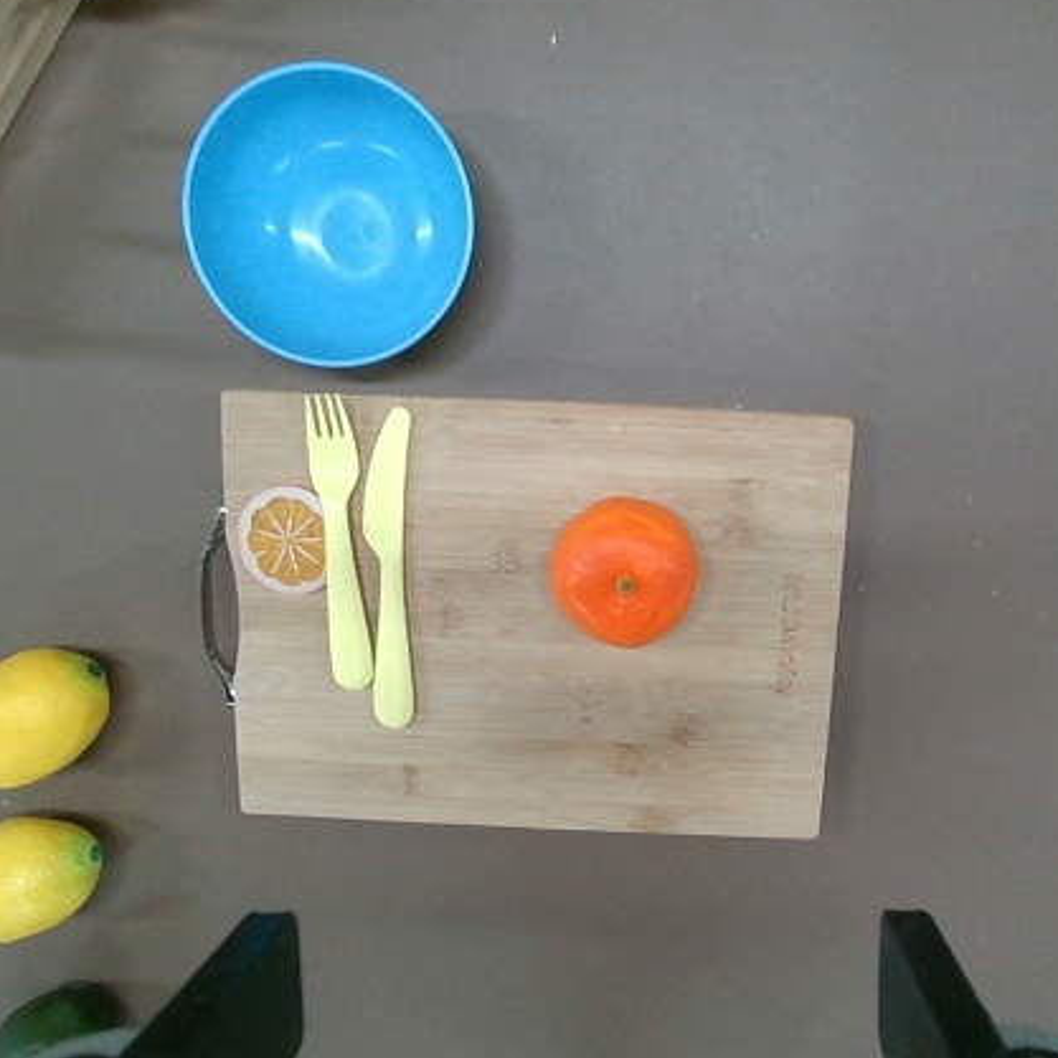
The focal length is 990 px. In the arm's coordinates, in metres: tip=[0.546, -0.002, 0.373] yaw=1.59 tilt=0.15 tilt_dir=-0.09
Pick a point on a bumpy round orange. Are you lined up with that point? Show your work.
Bumpy round orange: at (627, 556)
Spot straight below the gripper: (642, 537)
Offset right in the picture ≈ -0.007 m
Offset up in the picture ≈ -0.008 m
Picture right, in the arm's axes = (cos(yaw), sin(yaw)) = (cos(1.59), sin(1.59)) = (-0.019, 1.000)
Picture up, in the arm's axes = (-sin(yaw), cos(yaw)) = (-1.000, -0.019)
Move = offset right × picture right + offset up × picture up = -0.007 × (-0.019, 1.000) + (-0.008) × (-1.000, -0.019) = (0.008, -0.007) m
Target = tip + move = (0.546, -0.002) + (0.008, -0.007) = (0.554, -0.009) m
Length of the move = √(0.008² + (-0.007)²) = 0.011 m
Lined up (within 0.02 m)? 0.011 < 0.02, so yes
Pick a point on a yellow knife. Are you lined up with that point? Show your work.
Yellow knife: at (389, 460)
Spot straight below the gripper: (642, 537)
Offset right in the picture ≈ -0.133 m
Offset up in the picture ≈ 0.034 m
Picture right, in the arm's axes = (cos(yaw), sin(yaw)) = (cos(1.59), sin(1.59)) = (-0.019, 1.000)
Picture up, in the arm's axes = (-sin(yaw), cos(yaw)) = (-1.000, -0.019)
Move = offset right × picture right + offset up × picture up = -0.133 × (-0.019, 1.000) + 0.034 × (-1.000, -0.019) = (-0.031, -0.134) m
Target = tip + move = (0.546, -0.002) + (-0.031, -0.134) = (0.515, -0.136) m
Length of the move = √((-0.031)² + (-0.134)²) = 0.138 m
Lined up (within 0.02 m)? 0.138 ≥ 0.02, so no
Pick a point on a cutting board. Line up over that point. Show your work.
Cutting board: at (549, 729)
Spot straight below the gripper: (642, 537)
Offset right in the picture ≈ -0.056 m
Offset up in the picture ≈ -0.119 m
Picture right, in the arm's axes = (cos(yaw), sin(yaw)) = (cos(1.59), sin(1.59)) = (-0.019, 1.000)
Picture up, in the arm's axes = (-sin(yaw), cos(yaw)) = (-1.000, -0.019)
Move = offset right × picture right + offset up × picture up = -0.056 × (-0.019, 1.000) + (-0.119) × (-1.000, -0.019) = (0.120, -0.054) m
Target = tip + move = (0.546, -0.002) + (0.120, -0.054) = (0.666, -0.056) m
Length of the move = √(0.120² + (-0.054)²) = 0.132 m
Lined up before the move (within 0.02 m)? 0.132 ≥ 0.02, so no
